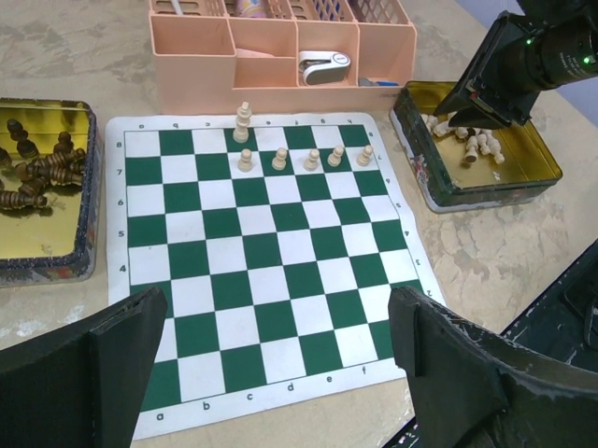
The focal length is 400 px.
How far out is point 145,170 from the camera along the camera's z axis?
0.432 metres

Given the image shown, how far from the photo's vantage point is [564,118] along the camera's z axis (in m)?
0.644

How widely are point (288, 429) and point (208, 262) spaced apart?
16.9cm

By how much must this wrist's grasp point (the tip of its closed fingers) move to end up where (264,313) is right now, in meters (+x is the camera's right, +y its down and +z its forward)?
(-0.027, 0.059, 0.238)

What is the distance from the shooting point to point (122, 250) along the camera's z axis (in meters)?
0.385

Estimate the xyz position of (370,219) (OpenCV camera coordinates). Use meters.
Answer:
(0.082, -0.005, 0.461)

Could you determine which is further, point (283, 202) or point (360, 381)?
point (283, 202)

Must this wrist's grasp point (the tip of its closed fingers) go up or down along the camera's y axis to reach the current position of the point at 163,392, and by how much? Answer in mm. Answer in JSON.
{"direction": "down", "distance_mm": 115}

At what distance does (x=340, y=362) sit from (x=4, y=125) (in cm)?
40.3

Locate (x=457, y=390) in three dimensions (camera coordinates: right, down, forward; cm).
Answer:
(3.6, 3.8, 9.0)

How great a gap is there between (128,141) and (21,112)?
0.100 meters

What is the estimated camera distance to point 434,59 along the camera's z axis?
0.645m

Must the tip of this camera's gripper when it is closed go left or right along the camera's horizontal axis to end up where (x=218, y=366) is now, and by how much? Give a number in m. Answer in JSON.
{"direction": "left", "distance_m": 0.065}

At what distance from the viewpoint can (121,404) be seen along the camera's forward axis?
0.110m

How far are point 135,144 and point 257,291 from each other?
21.5 centimetres

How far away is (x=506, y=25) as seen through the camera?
1.315ft

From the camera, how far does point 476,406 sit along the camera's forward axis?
8.0cm

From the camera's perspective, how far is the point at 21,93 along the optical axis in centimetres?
44.7

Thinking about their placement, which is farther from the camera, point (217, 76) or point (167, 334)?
point (217, 76)

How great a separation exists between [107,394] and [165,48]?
0.443 m

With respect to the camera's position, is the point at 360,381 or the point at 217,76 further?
the point at 217,76

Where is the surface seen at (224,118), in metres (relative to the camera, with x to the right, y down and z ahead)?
(-0.090, -0.129, 0.490)

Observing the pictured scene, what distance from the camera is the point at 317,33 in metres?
0.492

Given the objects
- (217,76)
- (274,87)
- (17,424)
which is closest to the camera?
(17,424)

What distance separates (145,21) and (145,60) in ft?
0.254

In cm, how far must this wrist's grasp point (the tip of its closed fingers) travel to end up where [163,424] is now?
24.6

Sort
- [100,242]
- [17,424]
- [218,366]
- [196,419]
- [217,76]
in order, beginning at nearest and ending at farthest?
[17,424] → [196,419] → [218,366] → [100,242] → [217,76]
